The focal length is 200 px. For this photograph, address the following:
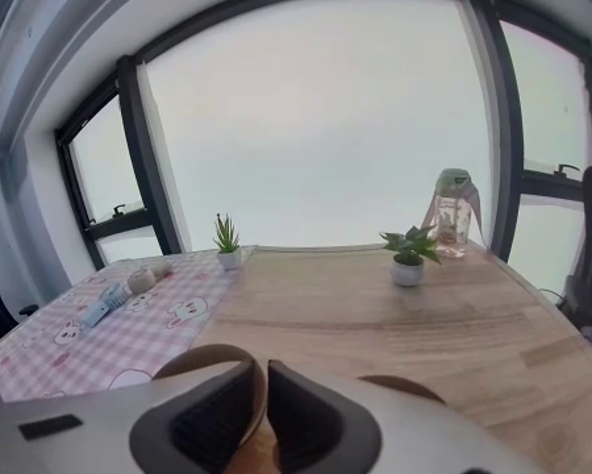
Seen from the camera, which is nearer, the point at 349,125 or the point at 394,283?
the point at 394,283

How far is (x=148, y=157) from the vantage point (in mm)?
832

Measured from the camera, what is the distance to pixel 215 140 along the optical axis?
83.6cm

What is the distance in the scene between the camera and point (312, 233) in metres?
0.906

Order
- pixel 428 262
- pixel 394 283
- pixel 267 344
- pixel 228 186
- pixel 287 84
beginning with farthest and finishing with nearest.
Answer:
pixel 228 186, pixel 287 84, pixel 428 262, pixel 394 283, pixel 267 344

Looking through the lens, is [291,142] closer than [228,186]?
Yes

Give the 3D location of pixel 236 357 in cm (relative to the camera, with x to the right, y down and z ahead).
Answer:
(-5.5, 11.5, 16.1)

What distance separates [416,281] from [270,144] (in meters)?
0.744

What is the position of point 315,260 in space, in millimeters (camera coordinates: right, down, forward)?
(46, 54, 472)

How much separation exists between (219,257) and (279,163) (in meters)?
0.532

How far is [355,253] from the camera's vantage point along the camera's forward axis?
0.481 m

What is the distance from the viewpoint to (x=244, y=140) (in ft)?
2.689

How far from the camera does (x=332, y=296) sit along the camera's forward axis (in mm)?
328

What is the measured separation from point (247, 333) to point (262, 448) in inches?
6.23

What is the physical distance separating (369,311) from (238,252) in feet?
1.077

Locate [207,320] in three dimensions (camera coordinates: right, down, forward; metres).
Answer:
(-0.147, 0.140, 0.291)

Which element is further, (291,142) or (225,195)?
(225,195)

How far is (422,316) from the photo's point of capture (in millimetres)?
254

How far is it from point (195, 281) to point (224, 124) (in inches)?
28.55

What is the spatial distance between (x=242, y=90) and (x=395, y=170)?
27.83 inches

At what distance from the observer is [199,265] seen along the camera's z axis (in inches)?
20.72

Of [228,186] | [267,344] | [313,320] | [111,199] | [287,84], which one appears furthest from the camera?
[111,199]

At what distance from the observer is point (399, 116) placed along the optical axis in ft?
2.316
